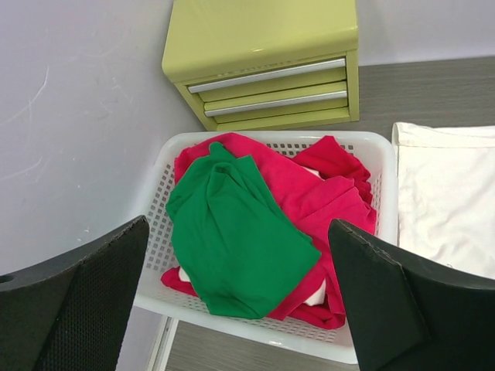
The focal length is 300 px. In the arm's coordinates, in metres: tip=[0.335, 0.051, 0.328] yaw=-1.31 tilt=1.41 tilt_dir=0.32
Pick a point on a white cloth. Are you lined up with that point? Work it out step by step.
White cloth: at (445, 164)
Going straight down, the gripper lands at: (313, 304)
Gap right in the image ~ 0.205 m
Gap up in the image ~ 0.183 m
Image right, in the arm's axes = (cos(yaw), sin(yaw)) = (cos(-1.31), sin(-1.31)) = (0.258, -0.966)
Image up, in the arm's axes = (-sin(yaw), cos(yaw)) = (0.966, 0.258)
Move = gap right * image right + gap up * image up = 0.205 * (0.258, -0.966) + 0.183 * (0.966, 0.258) = (0.230, -0.151) m
New position = tip + move = (0.335, 0.051) + (0.230, -0.151) = (0.565, -0.100) m
Distance to move = sqrt(0.230**2 + (-0.151)**2) = 0.275 m
Lined up (within 0.02 m)? 0.275 >= 0.02, so no
